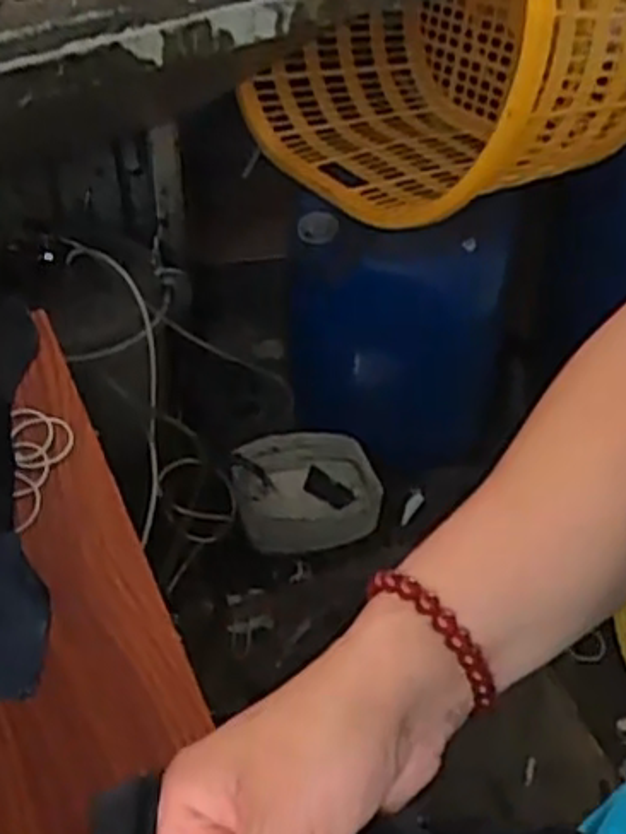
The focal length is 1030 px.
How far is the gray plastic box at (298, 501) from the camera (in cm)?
152.1
